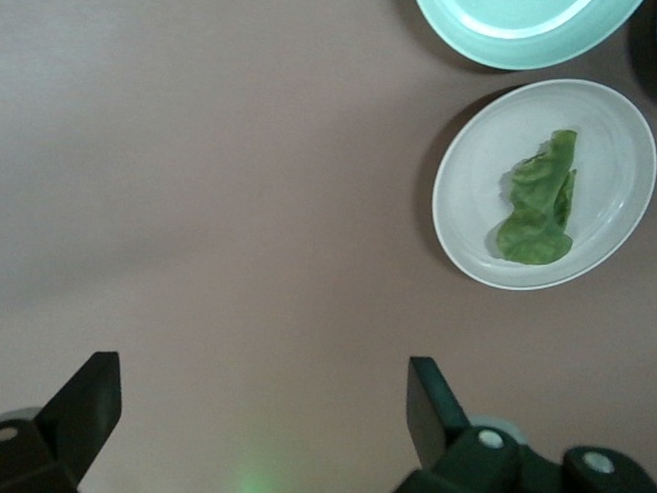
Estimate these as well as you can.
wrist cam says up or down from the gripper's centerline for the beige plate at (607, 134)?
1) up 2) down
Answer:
1) up
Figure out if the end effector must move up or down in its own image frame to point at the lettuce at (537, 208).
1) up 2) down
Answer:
1) up
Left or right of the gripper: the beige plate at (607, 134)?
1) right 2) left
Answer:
1) right
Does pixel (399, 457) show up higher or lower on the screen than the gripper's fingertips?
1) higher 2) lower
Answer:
2) lower
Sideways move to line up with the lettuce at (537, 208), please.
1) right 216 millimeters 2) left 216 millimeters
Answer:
1) right 216 millimeters
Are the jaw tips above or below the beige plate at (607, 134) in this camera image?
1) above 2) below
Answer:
2) below
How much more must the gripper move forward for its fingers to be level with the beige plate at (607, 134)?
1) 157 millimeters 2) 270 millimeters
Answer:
2) 270 millimeters
